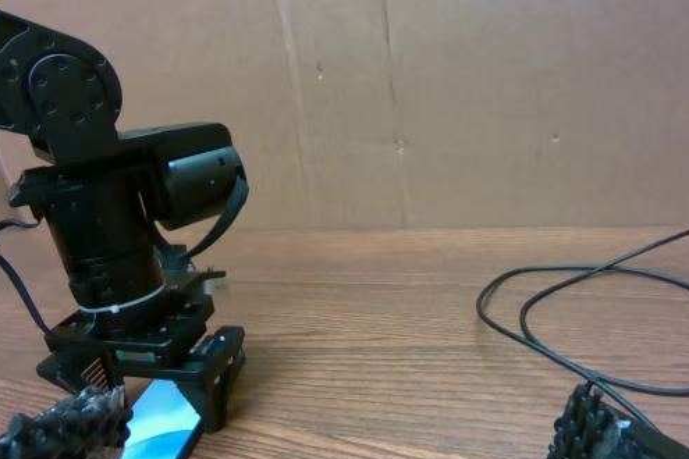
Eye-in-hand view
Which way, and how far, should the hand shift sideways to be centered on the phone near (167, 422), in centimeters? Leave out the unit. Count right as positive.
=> -14.2
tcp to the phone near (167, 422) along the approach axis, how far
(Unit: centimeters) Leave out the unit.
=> 19.6
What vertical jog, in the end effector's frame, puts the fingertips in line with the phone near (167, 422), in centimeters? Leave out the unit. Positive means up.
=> -20.4
